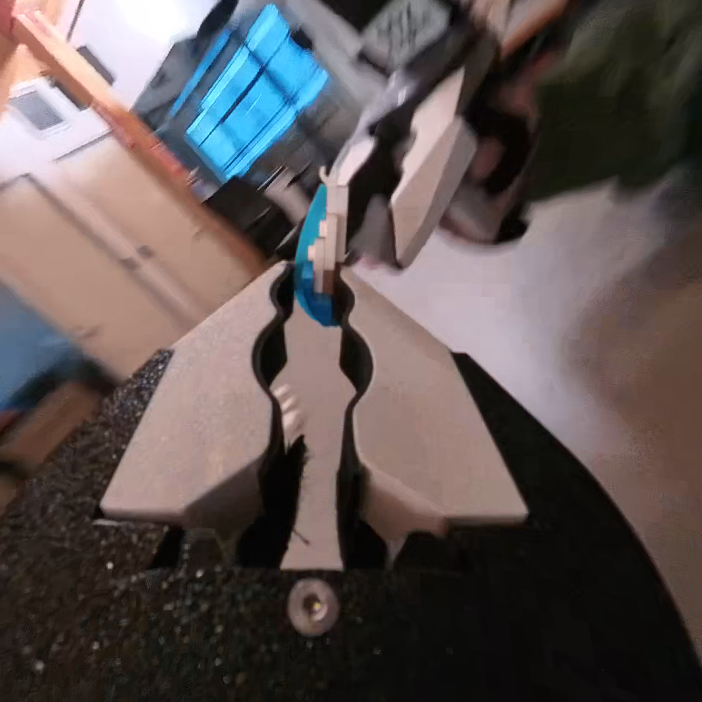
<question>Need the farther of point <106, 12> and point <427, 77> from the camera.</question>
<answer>point <106, 12></answer>
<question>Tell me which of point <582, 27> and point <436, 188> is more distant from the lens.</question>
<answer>point <582, 27></answer>
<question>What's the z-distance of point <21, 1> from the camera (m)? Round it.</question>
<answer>2.6</answer>
